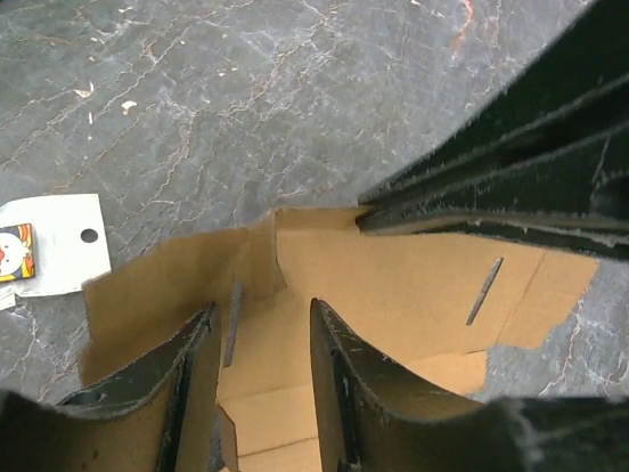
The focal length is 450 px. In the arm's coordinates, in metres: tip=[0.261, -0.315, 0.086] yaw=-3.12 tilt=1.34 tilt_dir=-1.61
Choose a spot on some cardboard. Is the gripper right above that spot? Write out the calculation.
Cardboard: pixel (405, 292)
Going straight down, the gripper lands at: (254, 328)
Offset right in the picture: about 0.063 m
Offset up in the picture: about 0.020 m
Picture right, in the arm's axes = (cos(yaw), sin(yaw)) = (cos(-3.12), sin(-3.12)) = (-1.000, -0.022)
Picture up, in the arm's axes = (-sin(yaw), cos(yaw)) = (0.022, -1.000)
Move = offset right * picture right + offset up * picture up = 0.063 * (-1.000, -0.022) + 0.020 * (0.022, -1.000) = (-0.063, -0.021) m
Target = tip + move = (0.261, -0.315) + (-0.063, -0.021) = (0.198, -0.336) m
Distance to move = sqrt((-0.063)^2 + (-0.021)^2) = 0.066 m
Lined up (within 0.02 m)? 0.066 >= 0.02, so no
